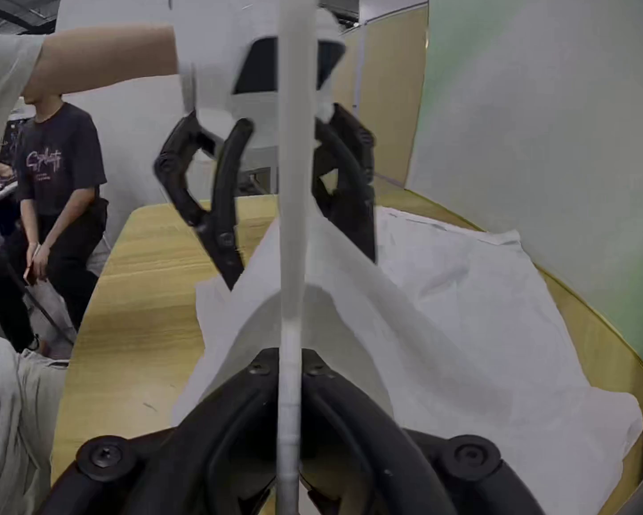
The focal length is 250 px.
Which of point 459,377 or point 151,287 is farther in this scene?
point 151,287

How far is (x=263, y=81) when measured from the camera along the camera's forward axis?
9.3cm

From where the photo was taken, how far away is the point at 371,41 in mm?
787

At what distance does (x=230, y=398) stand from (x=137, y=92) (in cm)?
174.8

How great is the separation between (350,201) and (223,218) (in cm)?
7.5

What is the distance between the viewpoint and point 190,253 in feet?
1.130

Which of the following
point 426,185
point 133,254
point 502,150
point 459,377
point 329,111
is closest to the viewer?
point 329,111

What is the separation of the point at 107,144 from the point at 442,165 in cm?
175.3

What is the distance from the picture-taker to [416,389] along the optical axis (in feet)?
0.648

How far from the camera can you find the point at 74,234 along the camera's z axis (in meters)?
0.668

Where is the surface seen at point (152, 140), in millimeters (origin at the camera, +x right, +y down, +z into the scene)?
(-1023, -720, 1207)

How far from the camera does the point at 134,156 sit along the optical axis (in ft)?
3.912

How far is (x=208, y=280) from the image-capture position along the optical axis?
295 mm

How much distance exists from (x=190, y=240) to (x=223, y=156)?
0.317 metres

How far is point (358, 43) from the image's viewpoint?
2.832ft

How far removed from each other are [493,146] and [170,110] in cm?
162.2

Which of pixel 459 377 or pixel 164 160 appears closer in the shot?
pixel 164 160

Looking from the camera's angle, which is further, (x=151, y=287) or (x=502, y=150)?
(x=502, y=150)

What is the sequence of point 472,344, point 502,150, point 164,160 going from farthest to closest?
point 502,150 → point 472,344 → point 164,160

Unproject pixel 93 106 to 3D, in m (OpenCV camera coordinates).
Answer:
(-1.343, -0.915, 0.897)

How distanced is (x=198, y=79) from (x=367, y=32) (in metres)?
1.143

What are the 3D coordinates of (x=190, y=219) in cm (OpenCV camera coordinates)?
(-6.8, -2.0, 12.0)

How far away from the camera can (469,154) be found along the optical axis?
0.568 meters
